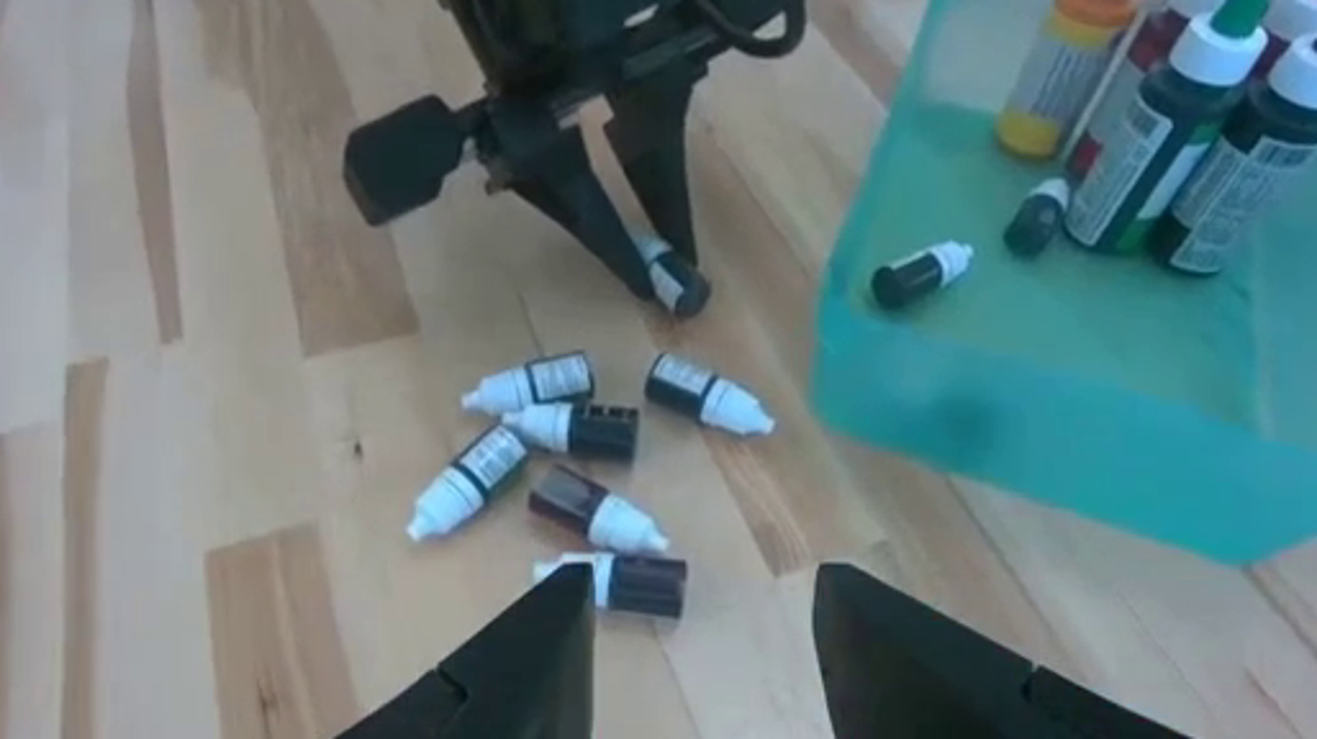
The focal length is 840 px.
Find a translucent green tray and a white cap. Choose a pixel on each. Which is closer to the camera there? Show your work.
Translucent green tray: at (1192, 373), depth ≈ 33.6 cm
White cap: at (627, 535), depth ≈ 27.0 cm
Compare the depths: 27.0 < 33.6
Answer: white cap
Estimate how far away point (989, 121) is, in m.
0.428
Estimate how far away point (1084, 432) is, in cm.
25.9
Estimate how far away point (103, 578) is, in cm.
27.1
